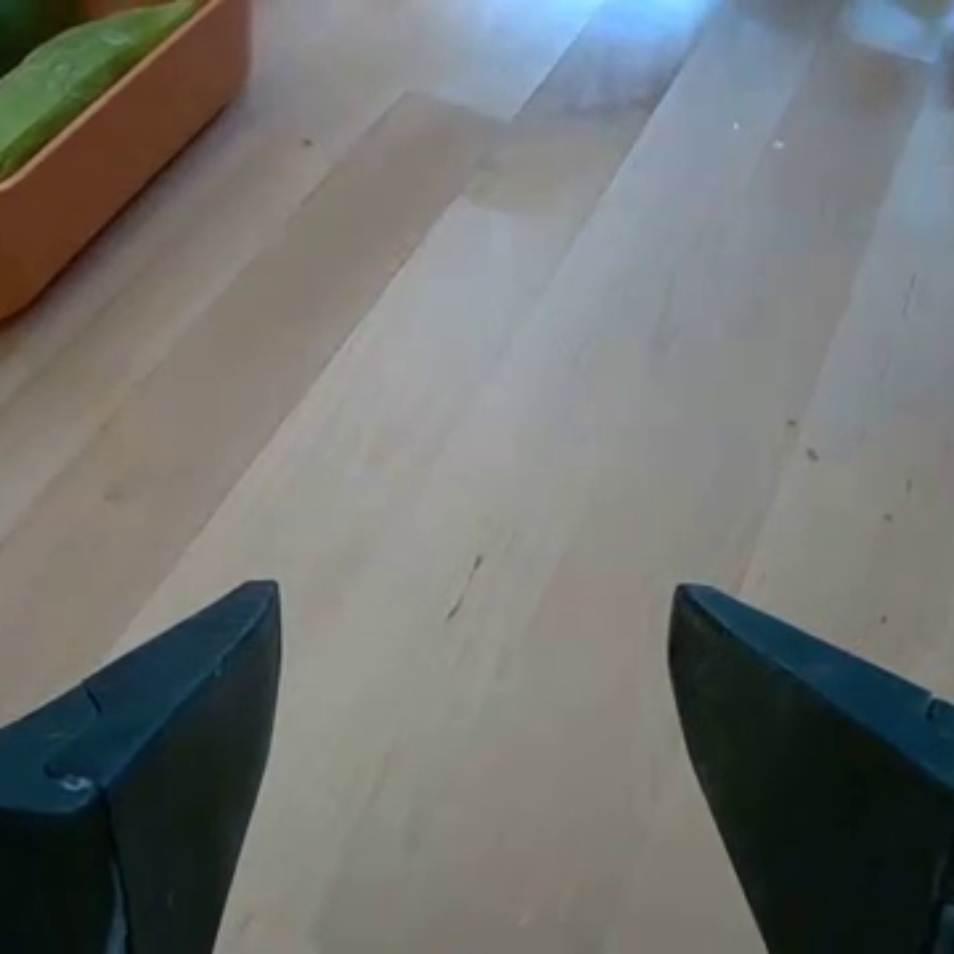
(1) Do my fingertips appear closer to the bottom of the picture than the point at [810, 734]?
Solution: no
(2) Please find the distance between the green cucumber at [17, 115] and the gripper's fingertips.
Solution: 0.252 meters
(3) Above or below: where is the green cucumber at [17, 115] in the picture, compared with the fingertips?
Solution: above
